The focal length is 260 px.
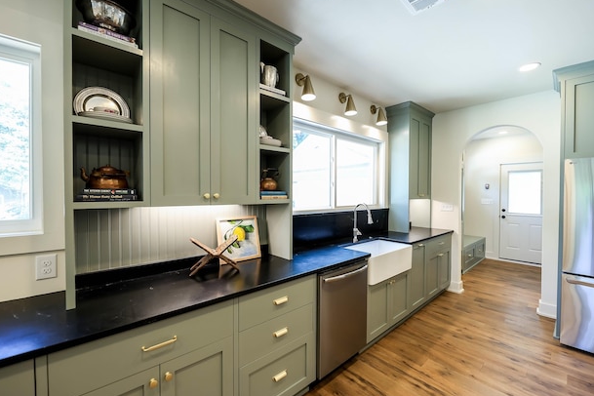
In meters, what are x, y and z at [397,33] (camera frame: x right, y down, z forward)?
(0.74, -1.21, 1.90)

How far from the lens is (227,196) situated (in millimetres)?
1648

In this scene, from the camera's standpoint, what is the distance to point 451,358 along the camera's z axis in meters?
2.14

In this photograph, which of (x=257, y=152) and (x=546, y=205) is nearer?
(x=257, y=152)

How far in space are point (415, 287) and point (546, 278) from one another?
4.87 feet

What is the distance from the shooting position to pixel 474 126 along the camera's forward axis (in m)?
3.40

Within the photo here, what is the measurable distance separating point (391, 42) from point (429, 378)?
102 inches

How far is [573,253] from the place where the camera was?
2217 mm

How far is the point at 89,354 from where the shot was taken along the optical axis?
3.17ft

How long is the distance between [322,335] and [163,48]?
6.63 ft

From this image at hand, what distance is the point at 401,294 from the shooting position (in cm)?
261

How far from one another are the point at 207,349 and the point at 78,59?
5.43 feet

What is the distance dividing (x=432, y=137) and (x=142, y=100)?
3.73 meters

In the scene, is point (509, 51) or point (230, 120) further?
point (509, 51)

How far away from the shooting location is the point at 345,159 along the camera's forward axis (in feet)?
10.2

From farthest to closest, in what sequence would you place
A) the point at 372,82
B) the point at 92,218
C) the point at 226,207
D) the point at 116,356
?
the point at 372,82
the point at 226,207
the point at 92,218
the point at 116,356

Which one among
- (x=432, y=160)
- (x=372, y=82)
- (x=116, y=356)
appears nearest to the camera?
(x=116, y=356)

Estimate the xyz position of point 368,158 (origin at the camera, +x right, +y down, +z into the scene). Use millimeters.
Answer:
(966, -532, 3458)

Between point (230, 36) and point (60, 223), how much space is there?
1448mm

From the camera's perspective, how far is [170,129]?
1426 millimetres

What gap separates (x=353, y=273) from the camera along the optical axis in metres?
1.97

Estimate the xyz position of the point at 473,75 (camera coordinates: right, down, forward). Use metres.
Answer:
(1.76, -1.22, 2.54)

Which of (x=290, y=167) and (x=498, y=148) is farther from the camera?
(x=498, y=148)
